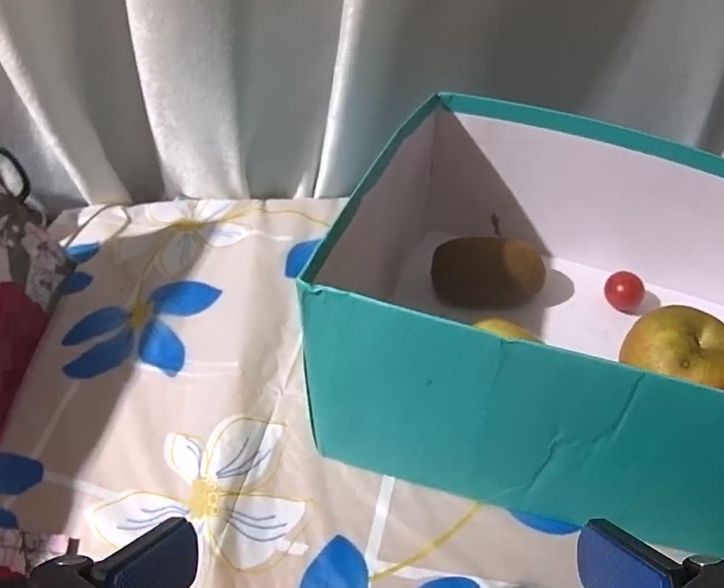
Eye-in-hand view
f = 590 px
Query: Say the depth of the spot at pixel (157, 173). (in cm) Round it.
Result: 46 centimeters
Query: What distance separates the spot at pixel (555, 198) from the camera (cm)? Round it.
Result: 38 centimeters
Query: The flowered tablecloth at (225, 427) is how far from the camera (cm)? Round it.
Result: 29 centimeters
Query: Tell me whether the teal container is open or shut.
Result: It is open at the top.
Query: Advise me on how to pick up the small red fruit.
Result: Grip it gently, since it is small and round and could be squashed or roll away.
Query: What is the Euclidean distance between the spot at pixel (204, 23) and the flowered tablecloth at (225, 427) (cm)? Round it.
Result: 26 centimeters
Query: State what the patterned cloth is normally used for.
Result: Covering and protecting a table
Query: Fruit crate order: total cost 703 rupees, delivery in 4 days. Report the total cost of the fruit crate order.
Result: The total cost is 703 rupees.
